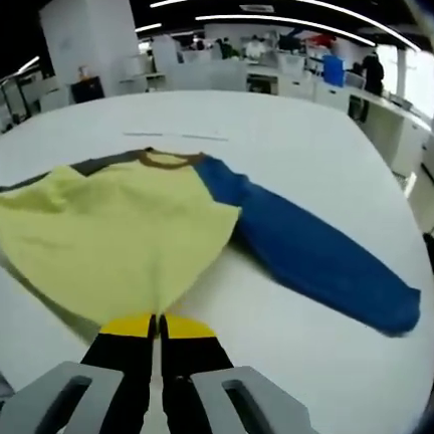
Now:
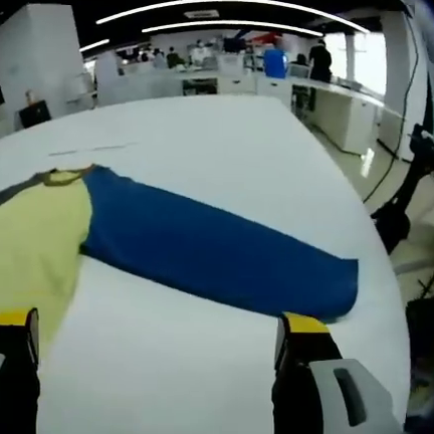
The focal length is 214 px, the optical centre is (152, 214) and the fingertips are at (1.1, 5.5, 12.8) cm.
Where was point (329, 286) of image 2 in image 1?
[398, 306]
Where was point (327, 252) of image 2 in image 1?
[400, 279]
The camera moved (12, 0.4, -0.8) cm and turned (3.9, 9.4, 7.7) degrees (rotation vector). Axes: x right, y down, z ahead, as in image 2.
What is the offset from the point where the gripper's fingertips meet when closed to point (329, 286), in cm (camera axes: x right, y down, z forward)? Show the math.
Match in image 1: (398, 306)
Lens distortion: too large to triangulate
Depth ≈ 14.2 cm
Right of the camera ≈ 16.8 cm
Down from the camera ≈ 6.8 cm
From the fingertips = (right, down, depth) - fingertips = (16.8, 6.8, 14.2) - (1.1, 5.5, 12.8) = (15.7, 1.3, 1.4) cm
Would the fingertips close on that exact spot? no
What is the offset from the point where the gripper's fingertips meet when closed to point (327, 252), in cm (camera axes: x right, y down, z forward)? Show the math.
Match in image 1: (400, 279)
Lens distortion: too large to triangulate
Depth ≈ 16.9 cm
Right of the camera ≈ 18.5 cm
Down from the camera ≈ 4.0 cm
From the fingertips = (right, down, depth) - fingertips = (18.5, 4.0, 16.9) - (1.1, 5.5, 12.8) = (17.4, -1.5, 4.1) cm
Would the fingertips close on that exact spot? no
